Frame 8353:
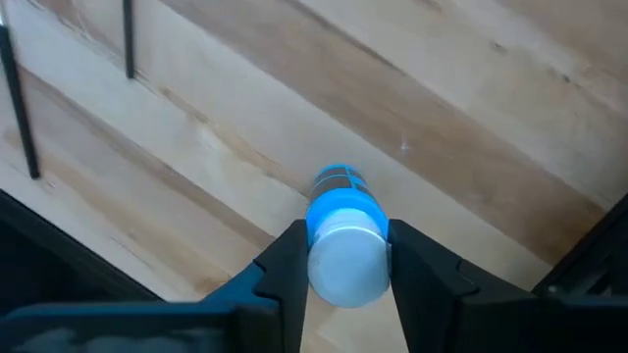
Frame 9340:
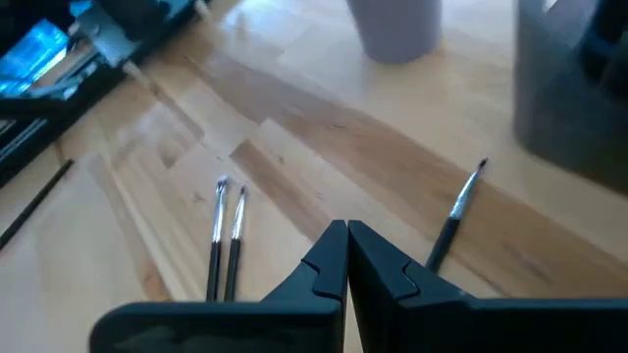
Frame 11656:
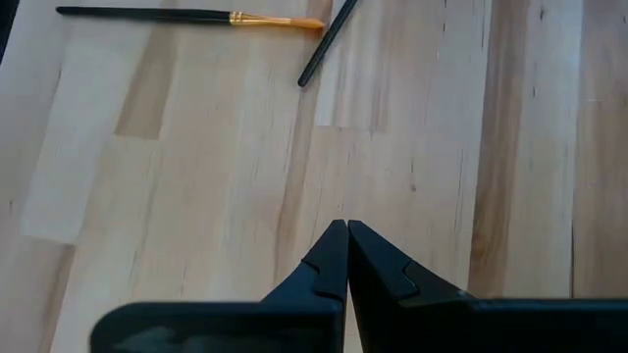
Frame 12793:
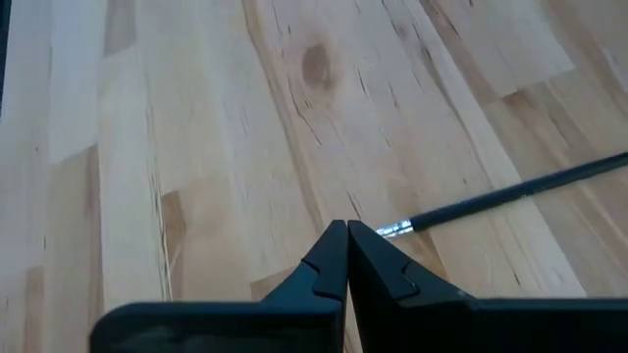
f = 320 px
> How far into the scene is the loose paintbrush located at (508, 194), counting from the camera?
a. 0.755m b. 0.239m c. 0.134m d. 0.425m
c. 0.134m
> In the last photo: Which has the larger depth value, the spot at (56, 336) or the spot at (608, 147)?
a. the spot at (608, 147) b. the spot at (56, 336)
b. the spot at (56, 336)
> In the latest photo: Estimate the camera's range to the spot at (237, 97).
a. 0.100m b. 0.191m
b. 0.191m
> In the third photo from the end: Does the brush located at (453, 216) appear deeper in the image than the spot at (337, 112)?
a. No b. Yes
a. No
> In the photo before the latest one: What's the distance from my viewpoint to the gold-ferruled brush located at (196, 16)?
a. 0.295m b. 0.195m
b. 0.195m
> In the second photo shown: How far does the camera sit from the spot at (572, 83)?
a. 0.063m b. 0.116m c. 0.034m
b. 0.116m
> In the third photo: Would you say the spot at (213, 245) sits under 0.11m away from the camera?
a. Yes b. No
b. No
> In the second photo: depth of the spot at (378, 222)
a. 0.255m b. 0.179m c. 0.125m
b. 0.179m
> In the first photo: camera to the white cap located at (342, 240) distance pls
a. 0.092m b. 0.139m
a. 0.092m
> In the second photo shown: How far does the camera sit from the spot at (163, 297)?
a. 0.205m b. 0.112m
a. 0.205m
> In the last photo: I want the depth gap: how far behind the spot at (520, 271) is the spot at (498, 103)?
0.021m
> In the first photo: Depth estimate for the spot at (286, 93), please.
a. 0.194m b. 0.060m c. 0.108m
a. 0.194m
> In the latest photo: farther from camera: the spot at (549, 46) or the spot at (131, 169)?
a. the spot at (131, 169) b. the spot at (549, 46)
a. the spot at (131, 169)
